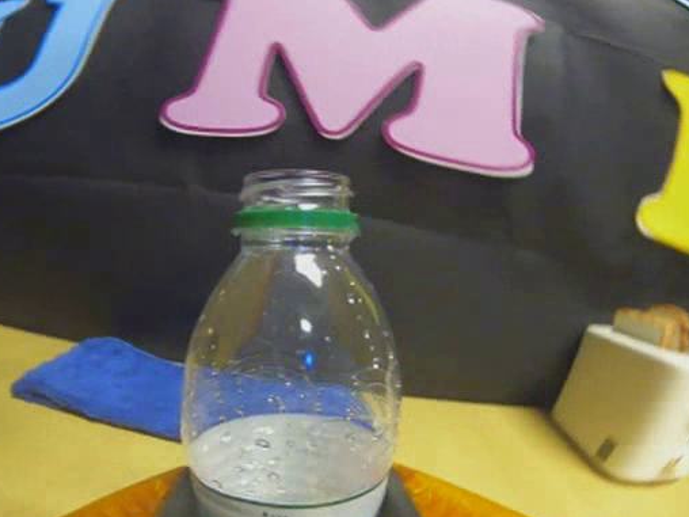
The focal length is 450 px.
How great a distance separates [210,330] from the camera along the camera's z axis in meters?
0.111

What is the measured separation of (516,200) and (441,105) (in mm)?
162

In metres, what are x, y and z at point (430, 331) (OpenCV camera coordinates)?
(0.111, 0.100, 0.552)

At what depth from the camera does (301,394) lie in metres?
0.102

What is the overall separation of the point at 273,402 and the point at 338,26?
558 mm

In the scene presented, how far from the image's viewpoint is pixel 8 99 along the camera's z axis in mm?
475

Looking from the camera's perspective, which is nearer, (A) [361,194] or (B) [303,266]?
(B) [303,266]

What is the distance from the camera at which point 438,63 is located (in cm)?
52.6

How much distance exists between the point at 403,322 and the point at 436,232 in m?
0.131

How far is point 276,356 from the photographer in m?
0.104

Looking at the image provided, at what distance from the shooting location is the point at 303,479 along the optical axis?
0.098 metres

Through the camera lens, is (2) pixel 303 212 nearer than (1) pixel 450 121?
Yes

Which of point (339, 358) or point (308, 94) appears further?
point (308, 94)

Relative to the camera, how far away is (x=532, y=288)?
563 millimetres

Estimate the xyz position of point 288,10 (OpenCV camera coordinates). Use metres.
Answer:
(-0.054, -0.372, 0.497)

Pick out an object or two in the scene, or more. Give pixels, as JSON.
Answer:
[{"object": "water bottle", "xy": [292, 413]}]

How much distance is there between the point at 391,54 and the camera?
1.703 feet

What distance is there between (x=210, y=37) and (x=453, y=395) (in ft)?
2.047
